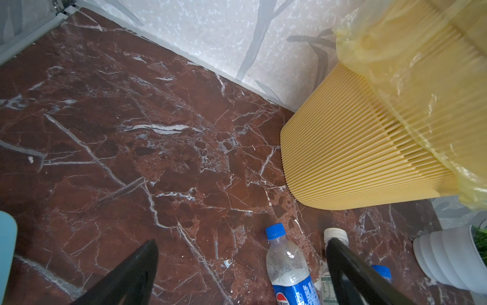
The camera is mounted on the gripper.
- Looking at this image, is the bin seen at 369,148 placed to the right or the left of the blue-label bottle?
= right
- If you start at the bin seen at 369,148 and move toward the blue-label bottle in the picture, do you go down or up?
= down
